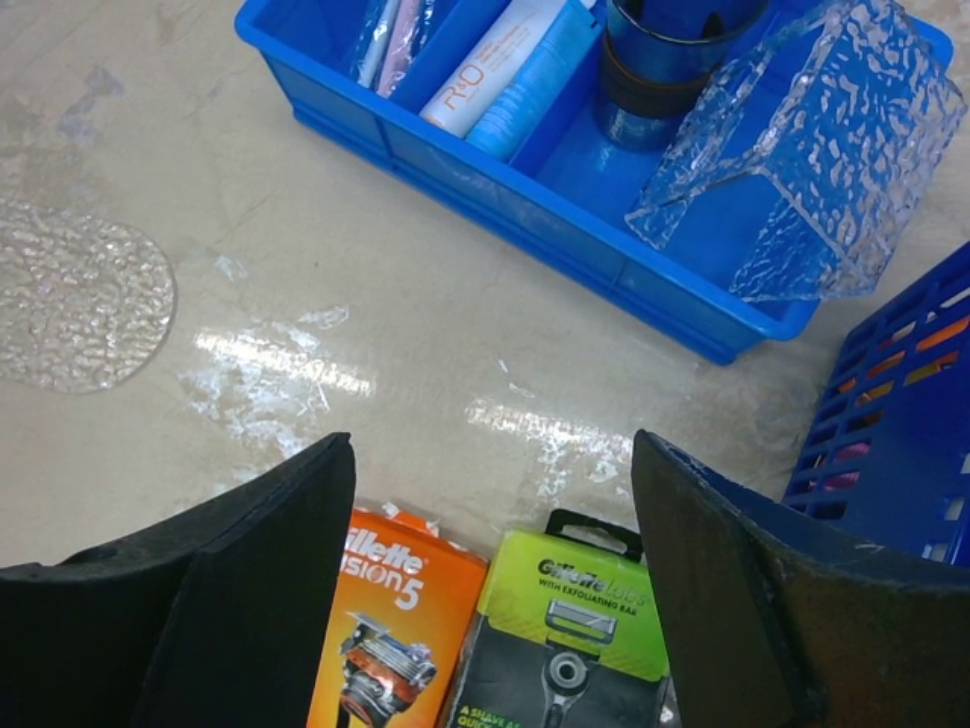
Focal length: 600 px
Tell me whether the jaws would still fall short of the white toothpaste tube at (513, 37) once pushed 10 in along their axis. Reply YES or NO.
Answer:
YES
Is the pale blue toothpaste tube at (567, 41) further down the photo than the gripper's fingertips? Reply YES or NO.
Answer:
NO
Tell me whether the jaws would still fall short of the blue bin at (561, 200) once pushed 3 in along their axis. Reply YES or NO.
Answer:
YES
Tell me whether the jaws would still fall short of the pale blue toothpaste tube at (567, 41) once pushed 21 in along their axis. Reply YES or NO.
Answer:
NO
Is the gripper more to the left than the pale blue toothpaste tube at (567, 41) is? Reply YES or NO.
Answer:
YES
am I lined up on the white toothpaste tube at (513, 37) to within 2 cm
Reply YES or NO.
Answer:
NO
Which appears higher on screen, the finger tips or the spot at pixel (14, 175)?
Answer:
The spot at pixel (14, 175)
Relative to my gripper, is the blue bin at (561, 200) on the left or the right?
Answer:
Right
